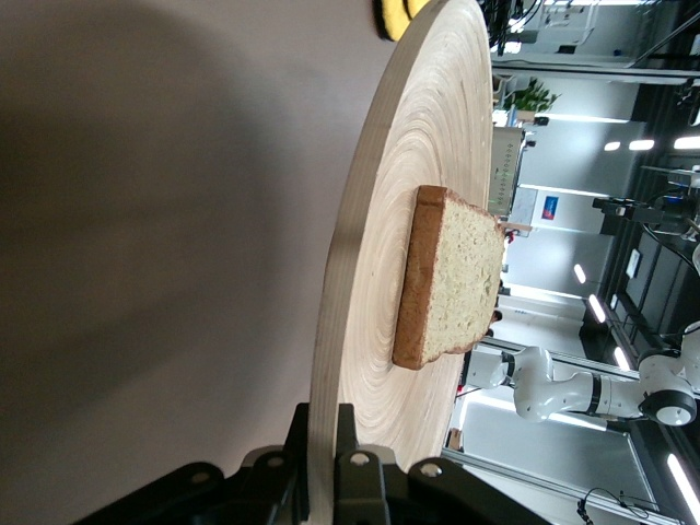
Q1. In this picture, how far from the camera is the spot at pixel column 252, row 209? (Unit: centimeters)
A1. 30 cm

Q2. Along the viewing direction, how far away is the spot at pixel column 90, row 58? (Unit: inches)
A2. 7 in

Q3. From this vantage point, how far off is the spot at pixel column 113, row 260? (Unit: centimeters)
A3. 20 cm

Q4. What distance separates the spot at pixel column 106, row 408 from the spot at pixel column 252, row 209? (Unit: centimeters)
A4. 15 cm

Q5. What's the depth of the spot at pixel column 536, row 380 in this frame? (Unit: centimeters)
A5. 118 cm

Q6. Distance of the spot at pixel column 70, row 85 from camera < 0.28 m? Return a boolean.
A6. True

